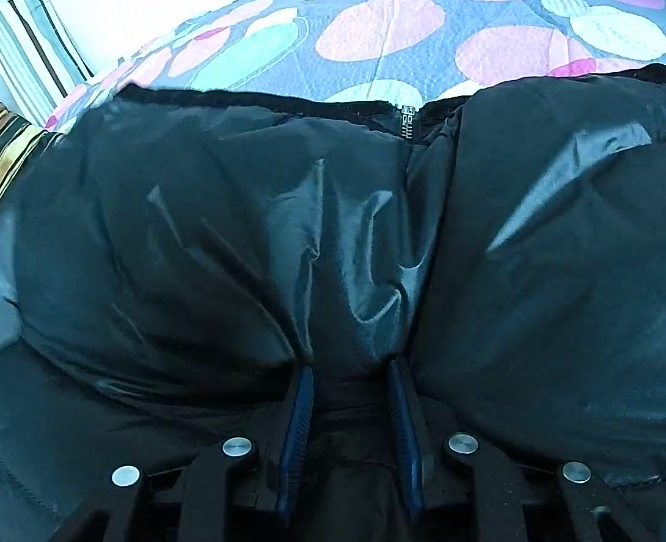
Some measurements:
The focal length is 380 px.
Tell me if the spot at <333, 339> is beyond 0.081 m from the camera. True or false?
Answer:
True.
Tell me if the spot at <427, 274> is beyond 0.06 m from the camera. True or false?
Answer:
True.
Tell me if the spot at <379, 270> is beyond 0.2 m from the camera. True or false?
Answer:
False.
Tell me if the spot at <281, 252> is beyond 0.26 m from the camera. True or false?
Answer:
False.
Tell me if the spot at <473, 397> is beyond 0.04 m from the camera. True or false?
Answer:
True.
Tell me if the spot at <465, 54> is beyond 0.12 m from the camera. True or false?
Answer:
True.
